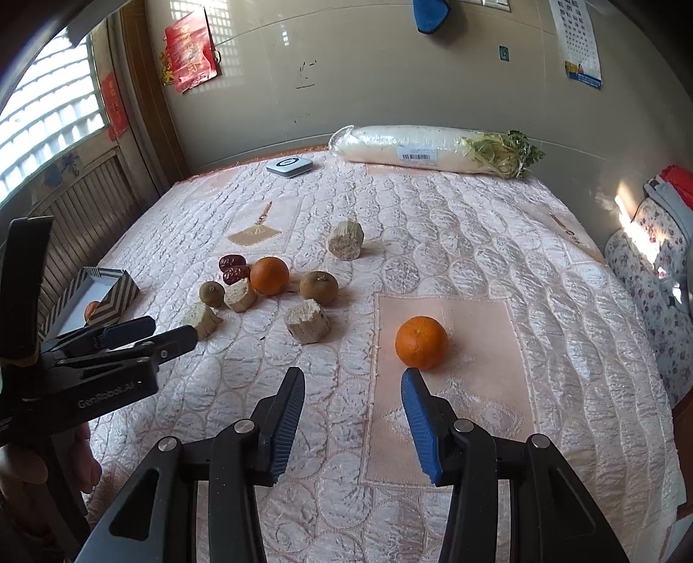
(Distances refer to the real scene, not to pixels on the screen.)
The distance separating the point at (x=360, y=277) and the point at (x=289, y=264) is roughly 2.8 inches.
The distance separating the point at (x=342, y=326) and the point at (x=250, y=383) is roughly 3.0 inches.
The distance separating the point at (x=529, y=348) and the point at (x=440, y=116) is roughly 28.2 inches.
